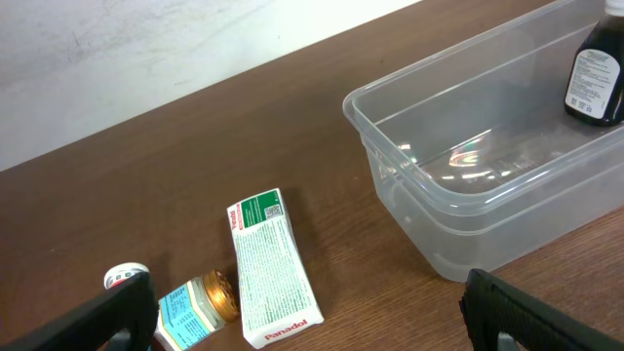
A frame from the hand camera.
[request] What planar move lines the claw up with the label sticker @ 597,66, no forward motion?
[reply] Correction is 22.4 centimeters to the right and 4.1 centimeters up.
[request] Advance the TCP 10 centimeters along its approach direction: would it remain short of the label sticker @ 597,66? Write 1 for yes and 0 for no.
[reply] 1
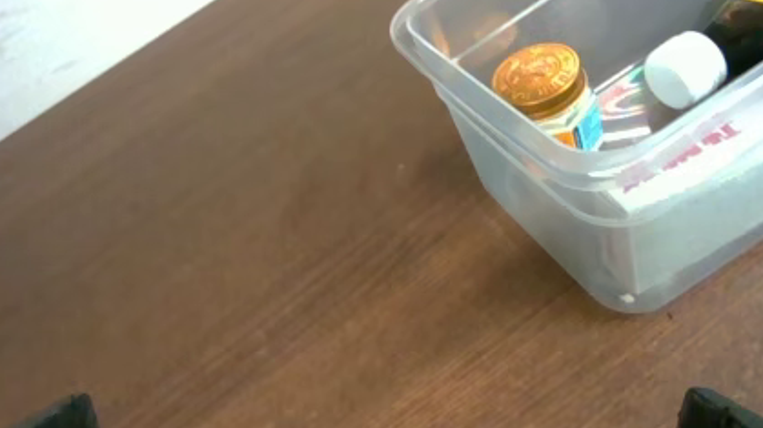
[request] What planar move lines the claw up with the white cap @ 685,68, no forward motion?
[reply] Correction is 12.8 centimeters to the right and 1.6 centimeters up.
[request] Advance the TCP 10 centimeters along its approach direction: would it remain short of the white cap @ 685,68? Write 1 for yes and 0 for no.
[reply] 1
